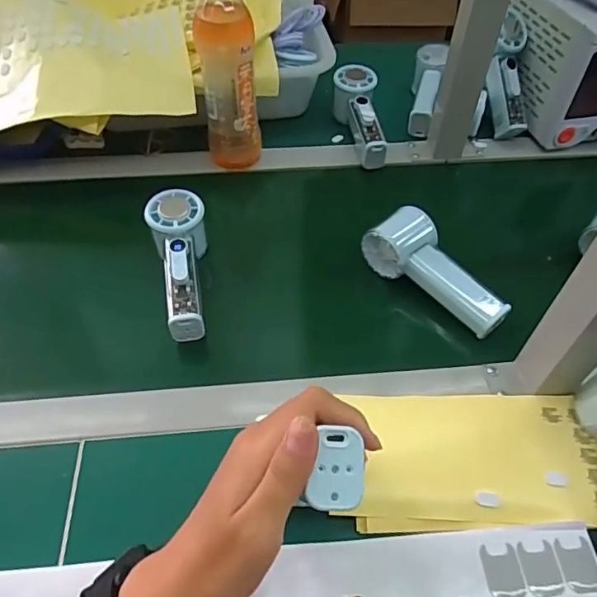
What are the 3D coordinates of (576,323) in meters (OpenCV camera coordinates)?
(0.203, 0.018, 0.366)

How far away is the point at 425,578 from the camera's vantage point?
33.9 cm

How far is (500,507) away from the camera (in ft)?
1.22

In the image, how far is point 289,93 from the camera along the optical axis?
650 millimetres

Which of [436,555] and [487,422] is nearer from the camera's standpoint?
[436,555]

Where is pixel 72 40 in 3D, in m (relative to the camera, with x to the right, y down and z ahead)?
(-0.264, -0.301, 0.586)

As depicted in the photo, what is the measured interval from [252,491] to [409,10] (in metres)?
2.22

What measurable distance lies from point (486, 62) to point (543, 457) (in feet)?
1.34

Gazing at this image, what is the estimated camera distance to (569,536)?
0.35 m

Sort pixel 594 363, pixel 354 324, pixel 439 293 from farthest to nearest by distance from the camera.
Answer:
1. pixel 354 324
2. pixel 439 293
3. pixel 594 363

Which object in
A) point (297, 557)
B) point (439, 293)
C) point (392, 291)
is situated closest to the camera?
point (297, 557)

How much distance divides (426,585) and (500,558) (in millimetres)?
55

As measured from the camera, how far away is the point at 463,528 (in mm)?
359

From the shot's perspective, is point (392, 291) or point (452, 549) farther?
point (392, 291)

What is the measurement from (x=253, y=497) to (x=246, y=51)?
17.90 inches

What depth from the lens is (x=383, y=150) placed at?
2.005 ft

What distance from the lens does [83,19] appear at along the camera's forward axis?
0.62m

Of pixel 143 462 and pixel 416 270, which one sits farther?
pixel 416 270

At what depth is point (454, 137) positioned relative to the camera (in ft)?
2.03

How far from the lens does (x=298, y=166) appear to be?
0.66 meters

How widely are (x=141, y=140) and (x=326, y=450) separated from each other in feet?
1.88

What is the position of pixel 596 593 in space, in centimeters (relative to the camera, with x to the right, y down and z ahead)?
(19.9, 19.6, 33.4)

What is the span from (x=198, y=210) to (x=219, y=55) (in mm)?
163
